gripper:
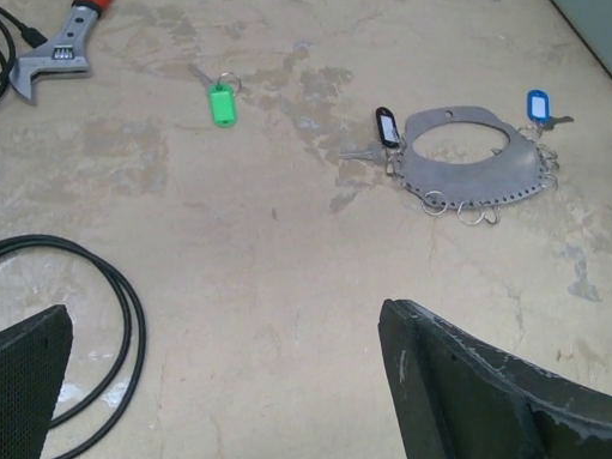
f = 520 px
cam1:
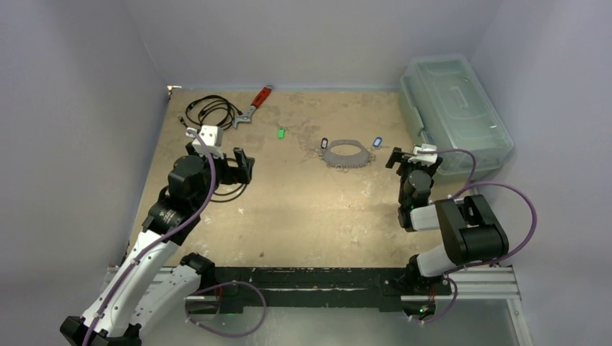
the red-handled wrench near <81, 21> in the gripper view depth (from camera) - 47.5 cm.
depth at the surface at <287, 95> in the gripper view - 51.3 cm.
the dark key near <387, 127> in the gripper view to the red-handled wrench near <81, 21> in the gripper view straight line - 31.7 cm.
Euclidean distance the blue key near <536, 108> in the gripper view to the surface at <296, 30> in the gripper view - 28.1 cm.
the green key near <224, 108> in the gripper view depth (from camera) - 48.0 cm.
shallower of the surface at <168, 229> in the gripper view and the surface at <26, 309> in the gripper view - The surface at <26, 309> in the gripper view.
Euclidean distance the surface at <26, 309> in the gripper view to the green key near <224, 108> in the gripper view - 24.7 cm.
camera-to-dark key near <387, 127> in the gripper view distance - 52.3 cm.
